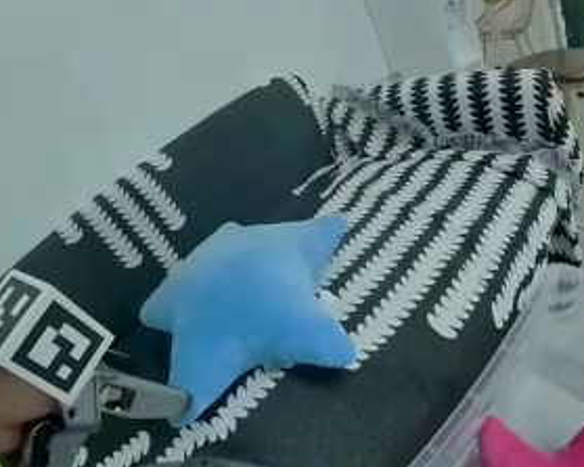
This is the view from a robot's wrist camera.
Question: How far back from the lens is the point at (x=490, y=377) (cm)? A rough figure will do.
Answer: 40

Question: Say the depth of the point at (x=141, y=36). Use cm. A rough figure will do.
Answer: 69

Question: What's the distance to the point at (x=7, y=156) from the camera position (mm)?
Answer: 525

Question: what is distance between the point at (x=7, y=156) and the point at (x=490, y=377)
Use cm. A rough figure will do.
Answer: 96

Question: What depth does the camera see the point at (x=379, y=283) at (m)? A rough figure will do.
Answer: 0.48

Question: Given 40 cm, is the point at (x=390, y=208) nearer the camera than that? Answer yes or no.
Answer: No

